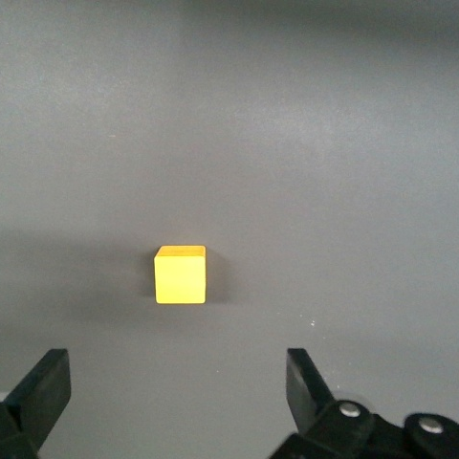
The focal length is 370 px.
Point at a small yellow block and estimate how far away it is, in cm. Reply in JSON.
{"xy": [178, 263], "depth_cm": 36.8}
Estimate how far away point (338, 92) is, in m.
0.384
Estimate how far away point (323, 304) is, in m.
0.425
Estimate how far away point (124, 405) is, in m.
0.458
